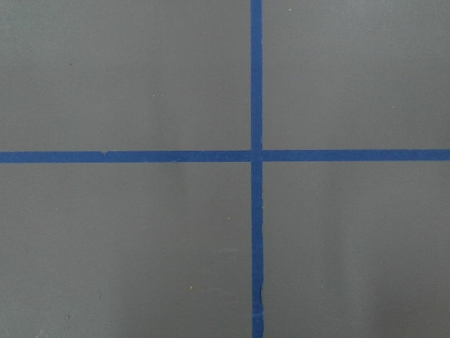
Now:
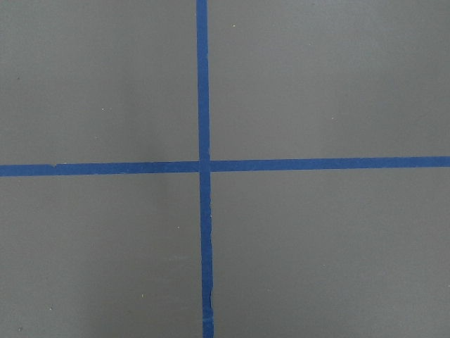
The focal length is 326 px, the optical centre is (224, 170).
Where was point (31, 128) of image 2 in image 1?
[82, 114]
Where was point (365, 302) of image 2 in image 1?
[425, 303]
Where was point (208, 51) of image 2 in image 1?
[262, 36]
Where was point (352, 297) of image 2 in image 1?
[411, 297]
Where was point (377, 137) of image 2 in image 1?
[441, 128]
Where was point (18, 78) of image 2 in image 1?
[70, 64]
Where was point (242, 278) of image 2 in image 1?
[294, 273]
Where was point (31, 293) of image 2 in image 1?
[79, 282]
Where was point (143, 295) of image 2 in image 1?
[191, 287]
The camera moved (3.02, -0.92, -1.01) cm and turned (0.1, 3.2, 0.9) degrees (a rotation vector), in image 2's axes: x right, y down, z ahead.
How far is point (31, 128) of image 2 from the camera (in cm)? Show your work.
Same point in image 1: (82, 114)
Lens distortion: small
Corrected for the turn = (82, 114) rotated by (-0.1, -3.2, -0.9) degrees = (59, 116)
Parallax in x = 59 - 31 = 28 px
Pixels from centre = 59 - 224 = -165 px
Depth = (focal length * move right - pixels from centre * move ahead) / parallax = (326 * 3.02 - (-165) * (-1.01)) / 28 = (984.52 - 166.65) / 28 = 817.87 / 28 = 29.2 cm
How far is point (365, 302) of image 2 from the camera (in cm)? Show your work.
Same point in image 1: (425, 303)
Lens distortion: small
Corrected for the turn = (425, 303) rotated by (-0.1, -3.2, -0.9) degrees = (403, 296)
Parallax in x = 403 - 365 = 38 px
Pixels from centre = 403 - 224 = 179 px
Depth = (focal length * move right - pixels from centre * move ahead) / parallax = (326 * 3.02 - 179 * (-1.01)) / 38 = (984.52 - (-180.79)) / 38 = 1165.31 / 38 = 30.7 cm
